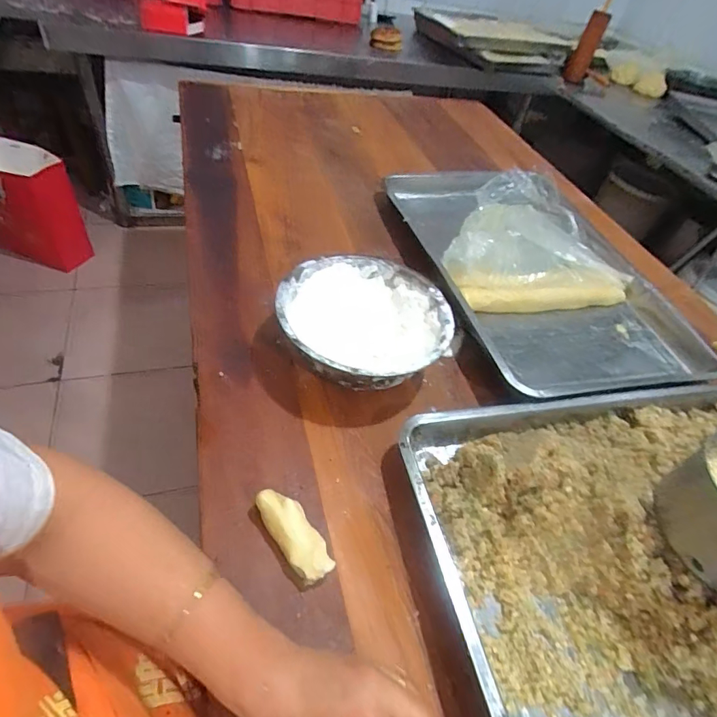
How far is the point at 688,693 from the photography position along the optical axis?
399 mm

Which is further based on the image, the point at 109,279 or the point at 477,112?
the point at 109,279

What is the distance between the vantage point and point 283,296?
1.840ft

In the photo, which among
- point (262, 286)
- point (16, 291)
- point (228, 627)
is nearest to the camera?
point (228, 627)

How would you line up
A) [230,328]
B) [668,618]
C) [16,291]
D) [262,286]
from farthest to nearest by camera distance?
1. [16,291]
2. [262,286]
3. [230,328]
4. [668,618]

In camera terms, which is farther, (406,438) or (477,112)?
(477,112)

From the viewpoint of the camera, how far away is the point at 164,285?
1.64 m

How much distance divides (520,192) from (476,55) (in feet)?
3.58

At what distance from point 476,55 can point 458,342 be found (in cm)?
153.0

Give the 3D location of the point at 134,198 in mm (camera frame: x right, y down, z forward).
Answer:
(-926, -659, 1827)

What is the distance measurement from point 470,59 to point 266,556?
6.228 ft

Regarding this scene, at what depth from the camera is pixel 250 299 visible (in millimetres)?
677

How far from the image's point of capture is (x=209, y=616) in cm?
32.0

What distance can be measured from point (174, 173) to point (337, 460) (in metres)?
1.62

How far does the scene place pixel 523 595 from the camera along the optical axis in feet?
1.40

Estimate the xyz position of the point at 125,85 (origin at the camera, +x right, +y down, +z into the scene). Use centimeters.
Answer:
(-77.2, -90.6, 146.6)

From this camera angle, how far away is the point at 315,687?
0.30m

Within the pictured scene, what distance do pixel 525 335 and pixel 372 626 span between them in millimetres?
481

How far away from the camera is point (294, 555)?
0.41 meters

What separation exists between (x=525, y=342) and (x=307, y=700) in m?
0.55

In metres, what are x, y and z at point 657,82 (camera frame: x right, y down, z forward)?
(1.202, -1.108, 1.776)

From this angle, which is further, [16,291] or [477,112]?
[16,291]

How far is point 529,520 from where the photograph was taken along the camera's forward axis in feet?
1.46
